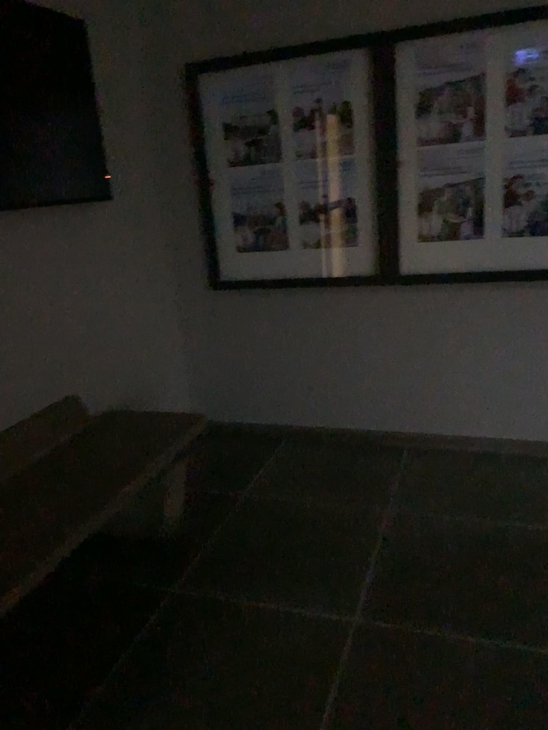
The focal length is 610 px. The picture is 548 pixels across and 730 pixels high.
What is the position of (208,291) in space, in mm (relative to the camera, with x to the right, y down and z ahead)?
(-361, -371, 3393)

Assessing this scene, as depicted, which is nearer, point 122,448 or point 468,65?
point 122,448

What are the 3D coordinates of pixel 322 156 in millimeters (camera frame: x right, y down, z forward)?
(243, -977, 2953)

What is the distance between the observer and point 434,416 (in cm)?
315

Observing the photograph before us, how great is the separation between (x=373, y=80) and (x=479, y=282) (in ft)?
3.46

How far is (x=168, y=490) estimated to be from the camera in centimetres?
291

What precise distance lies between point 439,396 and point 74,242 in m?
1.92

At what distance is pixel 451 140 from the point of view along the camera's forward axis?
2.73 m

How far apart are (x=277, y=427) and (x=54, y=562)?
6.15 ft

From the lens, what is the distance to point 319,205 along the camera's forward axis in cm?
302

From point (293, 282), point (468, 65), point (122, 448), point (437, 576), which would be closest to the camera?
point (437, 576)

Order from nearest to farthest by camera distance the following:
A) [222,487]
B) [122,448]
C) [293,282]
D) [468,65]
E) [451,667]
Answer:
[451,667]
[122,448]
[468,65]
[222,487]
[293,282]

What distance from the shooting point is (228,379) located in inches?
138

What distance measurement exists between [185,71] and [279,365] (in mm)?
1598

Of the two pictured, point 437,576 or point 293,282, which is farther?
point 293,282

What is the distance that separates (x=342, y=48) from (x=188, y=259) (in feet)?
4.29

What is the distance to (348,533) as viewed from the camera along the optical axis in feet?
8.16

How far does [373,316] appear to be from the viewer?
10.2 ft

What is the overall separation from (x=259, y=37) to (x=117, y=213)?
111 centimetres

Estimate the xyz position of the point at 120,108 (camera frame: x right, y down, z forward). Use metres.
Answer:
(-0.76, -1.25, 3.03)

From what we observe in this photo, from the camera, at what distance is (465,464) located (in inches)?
117

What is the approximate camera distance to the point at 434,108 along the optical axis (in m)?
2.72

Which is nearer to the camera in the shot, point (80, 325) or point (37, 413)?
point (37, 413)
